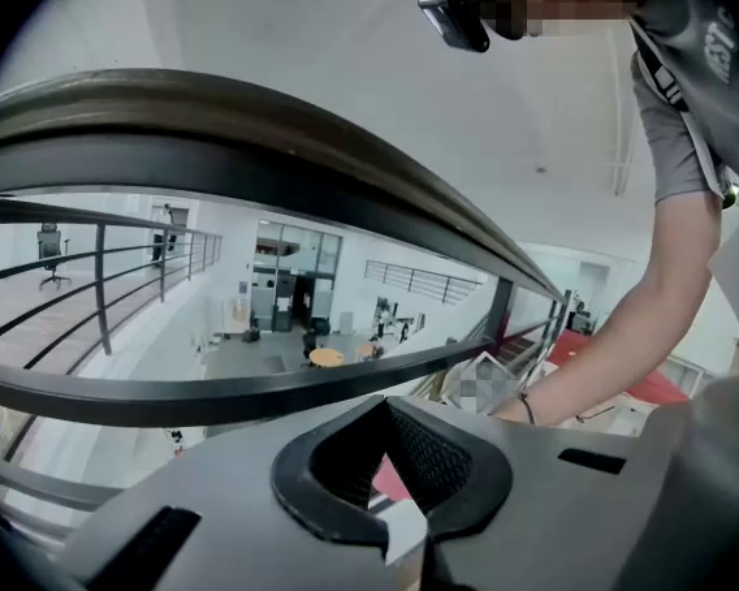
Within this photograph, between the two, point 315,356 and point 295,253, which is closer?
point 315,356

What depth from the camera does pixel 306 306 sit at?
8715mm

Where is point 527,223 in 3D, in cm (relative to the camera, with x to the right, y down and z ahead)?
(359.6, -170.1, 358.8)

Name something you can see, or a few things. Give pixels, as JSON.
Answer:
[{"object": "handrail", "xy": [220, 137]}]

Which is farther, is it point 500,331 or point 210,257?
point 210,257

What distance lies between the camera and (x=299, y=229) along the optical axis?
7702 millimetres

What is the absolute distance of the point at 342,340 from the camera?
8.77m

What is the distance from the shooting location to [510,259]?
1.103 feet

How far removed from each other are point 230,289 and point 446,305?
748.0 cm

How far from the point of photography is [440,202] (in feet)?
0.62

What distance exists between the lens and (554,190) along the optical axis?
2.41 metres

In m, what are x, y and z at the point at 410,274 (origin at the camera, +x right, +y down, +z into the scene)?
(1.486, -0.788, 7.015)

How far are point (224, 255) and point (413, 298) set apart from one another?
6860 mm

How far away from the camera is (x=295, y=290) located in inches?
326.85

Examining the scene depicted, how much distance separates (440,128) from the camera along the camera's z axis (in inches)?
96.65

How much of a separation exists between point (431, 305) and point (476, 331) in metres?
2.53

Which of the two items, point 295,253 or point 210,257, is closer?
point 210,257

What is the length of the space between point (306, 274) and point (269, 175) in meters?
8.63
